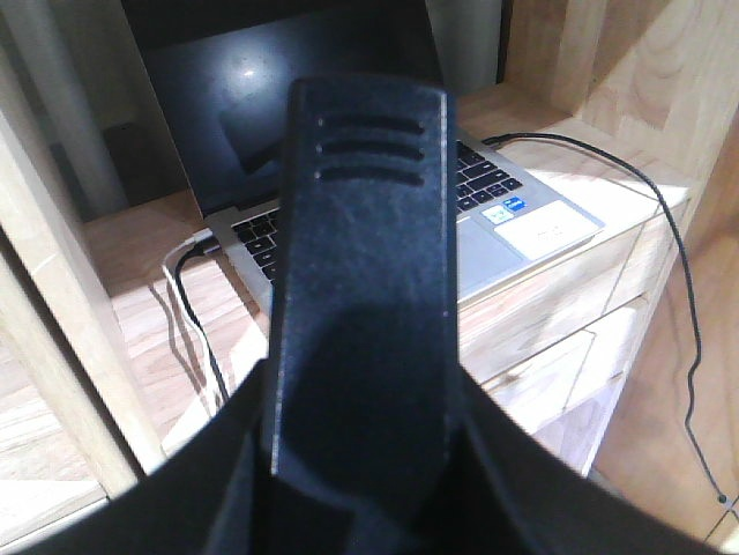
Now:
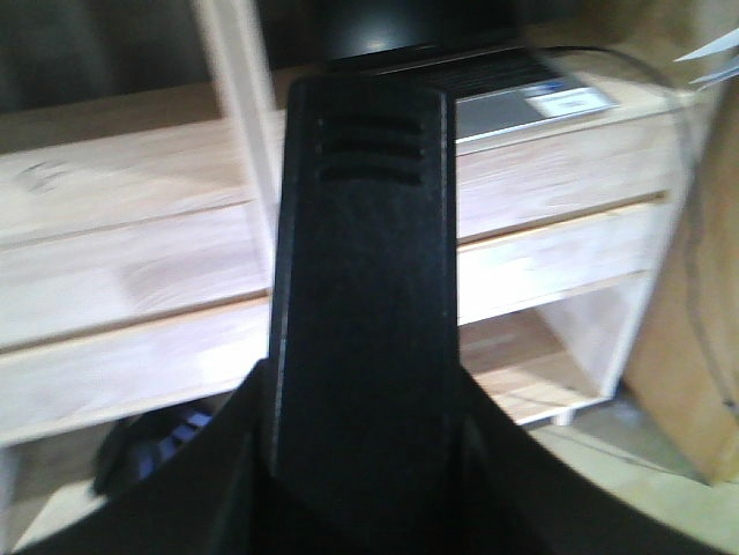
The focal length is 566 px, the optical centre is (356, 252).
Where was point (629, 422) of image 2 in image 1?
hidden
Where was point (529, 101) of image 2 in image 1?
[498, 232]
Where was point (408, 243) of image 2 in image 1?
moved
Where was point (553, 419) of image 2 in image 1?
hidden
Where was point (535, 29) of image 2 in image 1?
[460, 106]
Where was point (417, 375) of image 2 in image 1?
moved
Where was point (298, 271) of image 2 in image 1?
moved
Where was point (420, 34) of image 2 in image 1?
hidden
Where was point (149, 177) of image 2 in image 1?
out of view
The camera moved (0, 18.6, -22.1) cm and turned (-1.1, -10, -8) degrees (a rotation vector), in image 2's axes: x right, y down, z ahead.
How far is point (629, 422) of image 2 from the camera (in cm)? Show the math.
Match in image 1: hidden, so can't triangulate
Depth: about 120.4 cm
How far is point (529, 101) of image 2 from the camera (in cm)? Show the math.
Match in image 1: (498, 232)
Lens distortion: small
With the camera's turn undone = (498, 232) rotated by (1.1, 10, 8) degrees = (611, 248)
Parallax in y = 248 - 101 = 147 px
Pixels from centre = 248 - 252 = -4 px
Depth = (focal length * move down - pixels from centre * move ahead) / parallax = (566 * 18.6 - (-4) * (-22.1)) / 147 = (10527.6 - 88.4) / 147 = 10439.2 / 147 = 71.0 cm
